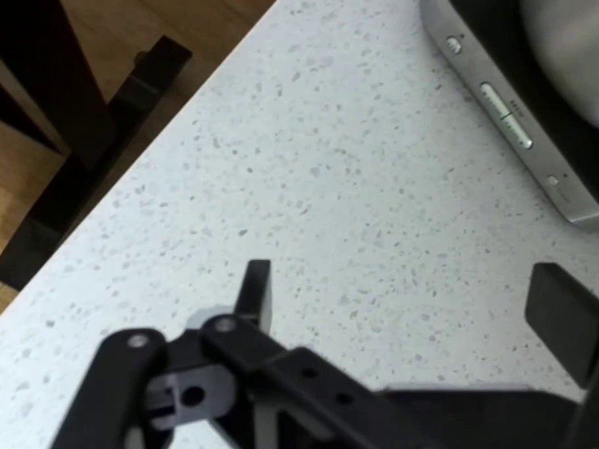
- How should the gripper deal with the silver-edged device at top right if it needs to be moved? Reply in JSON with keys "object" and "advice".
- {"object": "silver-edged device", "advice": "Clear the metal item off the top first, then move it slowly and keep the fingers off the front buttons."}
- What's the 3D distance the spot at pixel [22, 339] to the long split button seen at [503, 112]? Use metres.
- Approximately 0.251 m.
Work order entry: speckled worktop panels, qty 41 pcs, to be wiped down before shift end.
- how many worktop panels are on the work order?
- 41 pcs
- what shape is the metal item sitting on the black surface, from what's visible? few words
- Rounded, with a curved side
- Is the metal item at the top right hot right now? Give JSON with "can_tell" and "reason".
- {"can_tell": false, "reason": "Temperature can't be read from this photo."}
